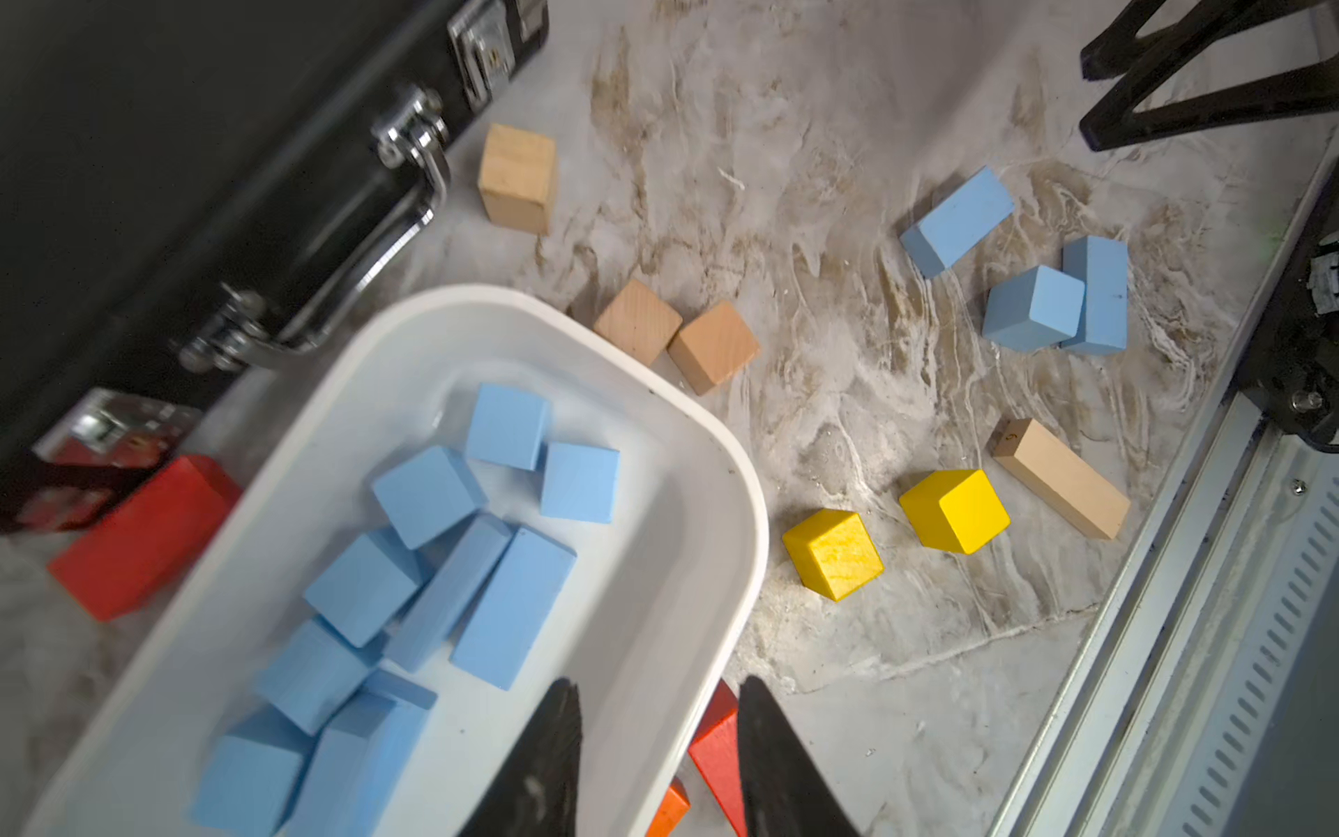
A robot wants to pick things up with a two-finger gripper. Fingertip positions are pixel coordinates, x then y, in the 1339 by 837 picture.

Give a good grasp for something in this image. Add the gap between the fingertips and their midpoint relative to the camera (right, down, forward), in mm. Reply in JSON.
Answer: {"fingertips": [[1037, 535], [1087, 442]], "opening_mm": 62, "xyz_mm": [229, 30, 268]}

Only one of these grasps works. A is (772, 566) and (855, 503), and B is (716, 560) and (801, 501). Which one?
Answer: A

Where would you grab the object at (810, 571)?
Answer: [[809, 641], [833, 462]]

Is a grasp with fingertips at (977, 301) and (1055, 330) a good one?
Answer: Yes

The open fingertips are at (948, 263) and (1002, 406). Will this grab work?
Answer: No

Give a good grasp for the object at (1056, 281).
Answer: [[1016, 371], [1020, 262]]

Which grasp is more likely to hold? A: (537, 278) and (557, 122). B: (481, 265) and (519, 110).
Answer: A

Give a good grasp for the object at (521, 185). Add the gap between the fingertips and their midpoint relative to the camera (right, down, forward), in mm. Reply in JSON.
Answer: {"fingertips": [[474, 240], [584, 167]], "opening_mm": 65, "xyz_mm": [-64, -104, 229]}

